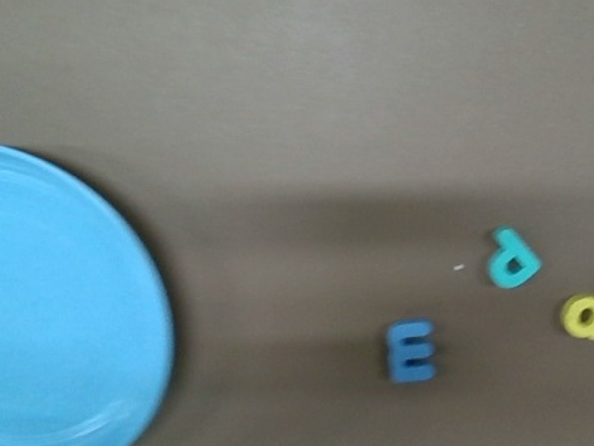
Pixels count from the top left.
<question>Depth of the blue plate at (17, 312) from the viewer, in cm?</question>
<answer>~33.7 cm.</answer>
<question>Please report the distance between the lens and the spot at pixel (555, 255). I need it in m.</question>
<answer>~0.315 m.</answer>
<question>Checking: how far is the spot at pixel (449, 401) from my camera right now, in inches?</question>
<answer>~13.2 in.</answer>
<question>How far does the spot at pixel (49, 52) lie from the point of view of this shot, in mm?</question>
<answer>~317 mm.</answer>
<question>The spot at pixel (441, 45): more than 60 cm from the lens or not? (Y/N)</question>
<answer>N.</answer>
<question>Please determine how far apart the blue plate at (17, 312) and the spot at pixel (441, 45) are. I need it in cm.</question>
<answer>~27.3 cm.</answer>
